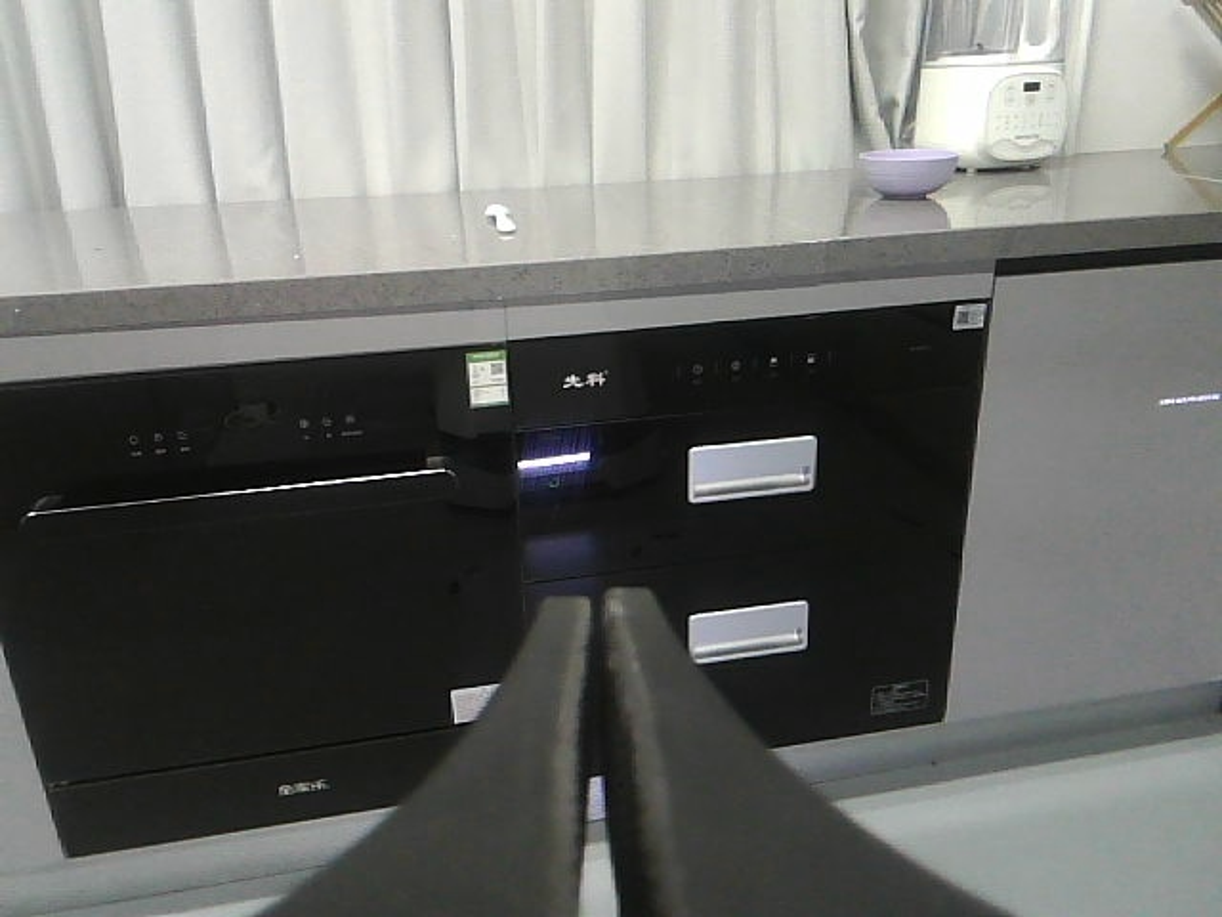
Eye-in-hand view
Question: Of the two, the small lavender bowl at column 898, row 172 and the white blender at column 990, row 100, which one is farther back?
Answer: the white blender

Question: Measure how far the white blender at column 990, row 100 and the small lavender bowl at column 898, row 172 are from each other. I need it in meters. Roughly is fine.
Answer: 0.34 m

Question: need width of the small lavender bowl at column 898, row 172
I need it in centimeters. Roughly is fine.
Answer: 6 cm

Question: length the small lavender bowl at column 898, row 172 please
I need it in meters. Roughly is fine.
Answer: 0.11 m

